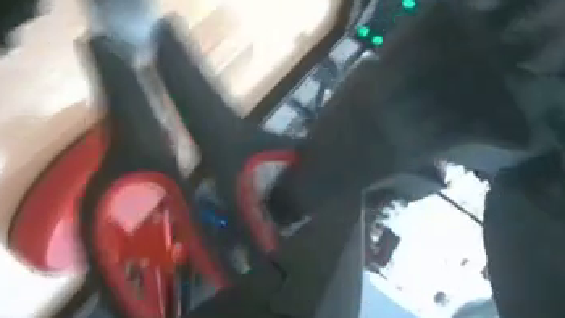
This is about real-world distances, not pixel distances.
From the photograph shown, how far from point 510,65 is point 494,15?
0.66 inches

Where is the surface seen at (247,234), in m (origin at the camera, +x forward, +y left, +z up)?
(0.158, 0.009, -0.022)

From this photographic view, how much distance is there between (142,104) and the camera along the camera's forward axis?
0.148 meters

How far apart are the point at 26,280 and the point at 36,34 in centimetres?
24.8

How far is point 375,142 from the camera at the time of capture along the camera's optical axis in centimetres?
16.4

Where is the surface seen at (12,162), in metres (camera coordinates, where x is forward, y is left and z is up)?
(0.358, 0.167, -0.001)

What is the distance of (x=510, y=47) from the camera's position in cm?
15.2

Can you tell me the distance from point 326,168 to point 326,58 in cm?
62.2

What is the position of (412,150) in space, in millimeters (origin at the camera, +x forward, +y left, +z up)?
(164, -42, 3)

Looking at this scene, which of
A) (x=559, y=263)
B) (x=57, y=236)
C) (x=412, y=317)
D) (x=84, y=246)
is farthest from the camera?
(x=412, y=317)

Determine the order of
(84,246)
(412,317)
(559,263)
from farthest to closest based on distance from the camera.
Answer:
1. (412,317)
2. (84,246)
3. (559,263)

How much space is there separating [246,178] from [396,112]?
53mm

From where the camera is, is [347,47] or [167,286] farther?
[347,47]

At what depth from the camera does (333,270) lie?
7.1 cm

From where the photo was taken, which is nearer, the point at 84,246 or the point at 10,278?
the point at 84,246

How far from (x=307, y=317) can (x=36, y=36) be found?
29.0 centimetres

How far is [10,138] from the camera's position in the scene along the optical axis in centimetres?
34.1

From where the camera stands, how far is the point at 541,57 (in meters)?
0.148

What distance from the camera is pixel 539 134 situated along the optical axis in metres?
0.151

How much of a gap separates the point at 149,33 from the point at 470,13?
9.7cm

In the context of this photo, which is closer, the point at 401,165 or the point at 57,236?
the point at 401,165

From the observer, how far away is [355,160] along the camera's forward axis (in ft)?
0.534

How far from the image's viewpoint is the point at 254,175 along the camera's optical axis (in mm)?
158
